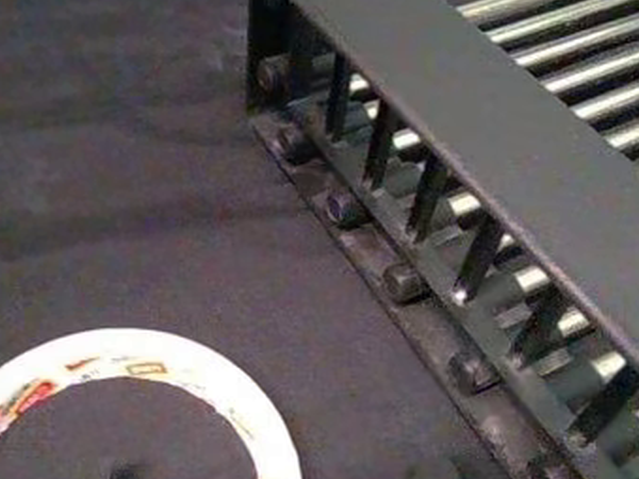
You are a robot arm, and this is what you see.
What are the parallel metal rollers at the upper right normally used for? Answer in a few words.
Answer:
Moving items along a conveyor.
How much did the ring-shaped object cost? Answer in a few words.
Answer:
Can't tell from the photo.
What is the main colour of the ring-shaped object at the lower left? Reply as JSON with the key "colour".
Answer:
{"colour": "white"}
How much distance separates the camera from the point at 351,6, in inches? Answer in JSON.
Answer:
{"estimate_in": 6.8}
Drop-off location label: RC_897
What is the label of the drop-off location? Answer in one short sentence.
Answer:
The drop-off location label is RC_897.
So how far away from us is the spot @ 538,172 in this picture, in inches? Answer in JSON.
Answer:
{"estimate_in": 5.6}
